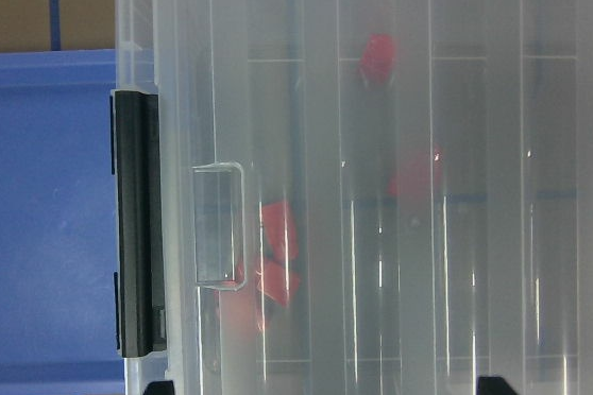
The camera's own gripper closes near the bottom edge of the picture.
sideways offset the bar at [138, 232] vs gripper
left: 10.8 cm
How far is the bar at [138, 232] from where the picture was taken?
about 31.8 cm
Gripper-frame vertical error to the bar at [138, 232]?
up: 2.7 cm
